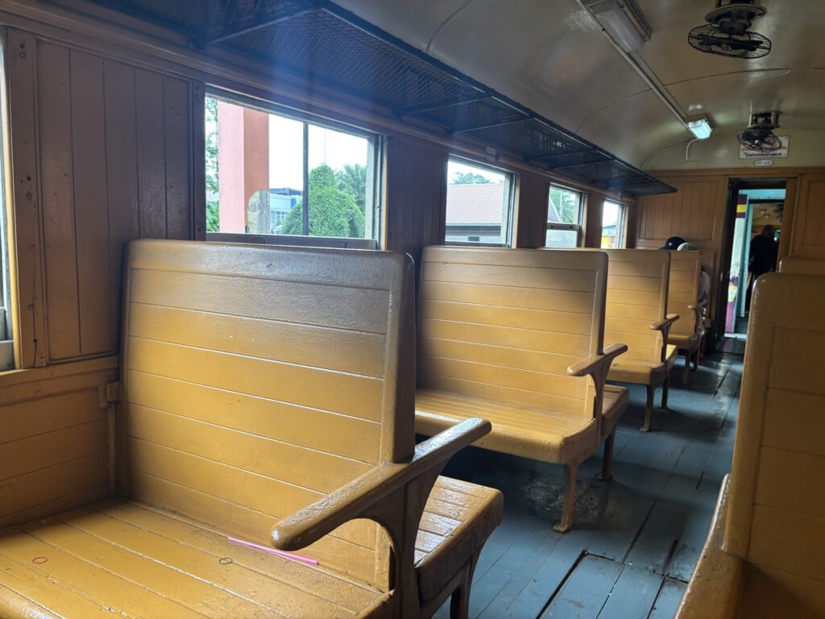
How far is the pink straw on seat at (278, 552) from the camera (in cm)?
157.4
